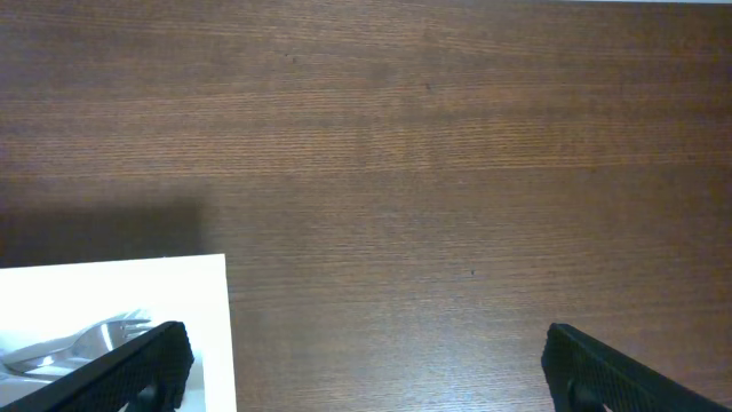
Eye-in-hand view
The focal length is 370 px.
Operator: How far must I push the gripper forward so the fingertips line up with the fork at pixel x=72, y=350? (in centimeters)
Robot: 12.5 cm or so.
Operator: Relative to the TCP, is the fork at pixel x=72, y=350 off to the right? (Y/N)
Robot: N
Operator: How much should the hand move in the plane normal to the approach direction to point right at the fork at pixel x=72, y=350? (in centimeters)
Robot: Go 21.1 cm to the left and 13.6 cm down.
